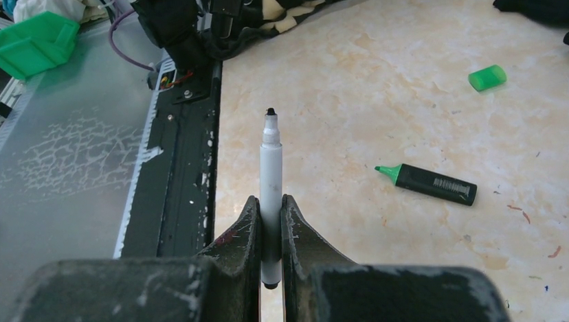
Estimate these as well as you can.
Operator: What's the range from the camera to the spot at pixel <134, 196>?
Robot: 41.8 cm or so.
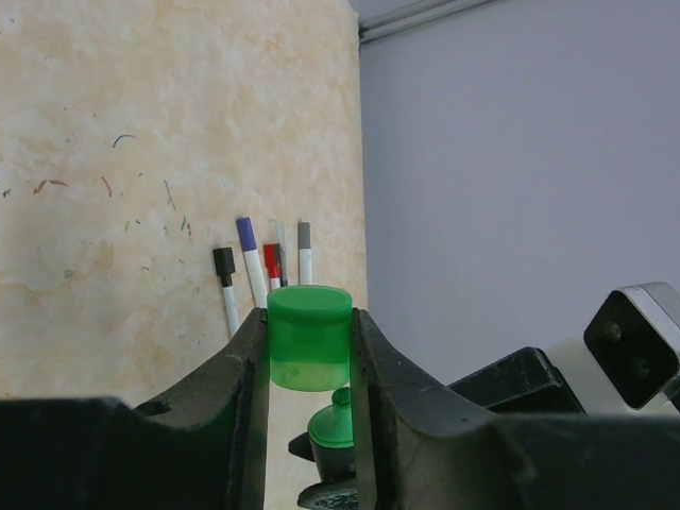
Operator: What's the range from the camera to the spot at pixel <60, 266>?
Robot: 26.6 cm or so.
